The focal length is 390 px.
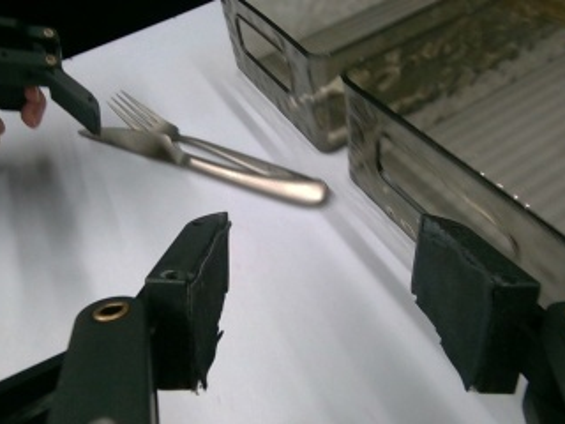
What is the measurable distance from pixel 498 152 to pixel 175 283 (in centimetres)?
24.2

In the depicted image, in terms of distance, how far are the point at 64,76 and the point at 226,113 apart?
0.123 metres

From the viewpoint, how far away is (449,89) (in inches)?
10.35

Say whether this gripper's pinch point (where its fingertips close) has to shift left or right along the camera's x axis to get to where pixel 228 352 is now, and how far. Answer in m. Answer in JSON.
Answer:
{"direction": "left", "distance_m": 0.037}

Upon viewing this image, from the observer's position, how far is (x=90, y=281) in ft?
0.781

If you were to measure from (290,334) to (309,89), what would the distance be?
0.145 meters

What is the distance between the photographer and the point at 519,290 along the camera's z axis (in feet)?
0.222

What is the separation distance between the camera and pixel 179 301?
69 millimetres

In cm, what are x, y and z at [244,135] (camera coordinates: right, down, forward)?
(-2.9, -6.0, 29.9)

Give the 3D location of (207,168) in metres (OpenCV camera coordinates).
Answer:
(-0.054, -0.031, 0.278)

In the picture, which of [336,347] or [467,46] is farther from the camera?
[467,46]

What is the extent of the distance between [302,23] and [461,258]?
13.32 inches

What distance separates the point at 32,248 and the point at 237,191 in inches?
5.78

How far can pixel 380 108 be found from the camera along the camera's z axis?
180 millimetres

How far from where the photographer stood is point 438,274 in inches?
3.49

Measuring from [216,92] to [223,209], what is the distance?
0.136 m

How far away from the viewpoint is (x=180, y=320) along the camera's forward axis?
70 millimetres

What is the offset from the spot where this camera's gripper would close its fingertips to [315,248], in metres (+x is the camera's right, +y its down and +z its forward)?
(0.010, 0.015, 0.112)

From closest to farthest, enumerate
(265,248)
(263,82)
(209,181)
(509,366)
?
(509,366), (265,248), (209,181), (263,82)

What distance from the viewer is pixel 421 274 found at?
97mm

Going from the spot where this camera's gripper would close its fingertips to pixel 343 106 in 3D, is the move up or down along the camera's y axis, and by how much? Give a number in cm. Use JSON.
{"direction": "up", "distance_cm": 7.3}

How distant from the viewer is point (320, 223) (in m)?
0.234

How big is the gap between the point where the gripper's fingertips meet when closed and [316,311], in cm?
9.9

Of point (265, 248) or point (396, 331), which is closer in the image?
point (396, 331)

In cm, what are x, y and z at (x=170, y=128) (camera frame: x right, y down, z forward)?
(-9.2, -6.9, 31.4)

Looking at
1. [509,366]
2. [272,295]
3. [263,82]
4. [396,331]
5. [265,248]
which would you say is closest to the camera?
[509,366]

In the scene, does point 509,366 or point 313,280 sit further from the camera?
point 313,280
